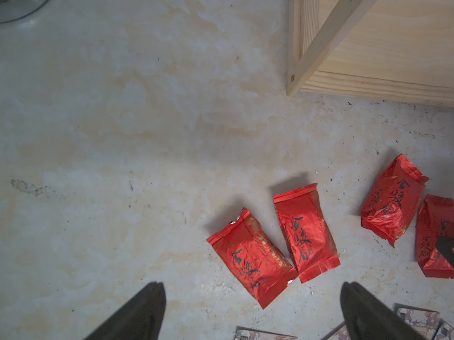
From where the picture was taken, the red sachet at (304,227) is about 8.5 inches away.
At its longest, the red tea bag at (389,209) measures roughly 3.6 inches.
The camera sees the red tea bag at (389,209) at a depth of 8.8 inches.
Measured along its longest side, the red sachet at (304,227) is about 3.9 inches.
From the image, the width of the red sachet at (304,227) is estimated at 2.0 inches.
